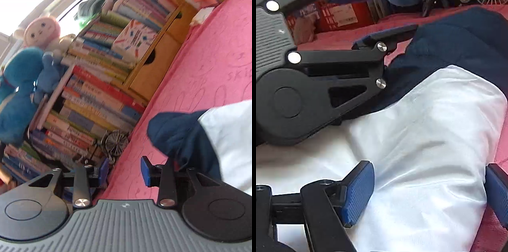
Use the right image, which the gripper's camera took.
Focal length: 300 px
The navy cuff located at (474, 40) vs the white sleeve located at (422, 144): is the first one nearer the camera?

No.

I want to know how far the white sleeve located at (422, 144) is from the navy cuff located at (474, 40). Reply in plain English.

A straight line from the white sleeve located at (422, 144) to the navy cuff located at (474, 40) would be 10.6 centimeters long.

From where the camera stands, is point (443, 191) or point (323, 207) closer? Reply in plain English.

Of point (443, 191) and point (323, 207), nearest the camera position is point (323, 207).

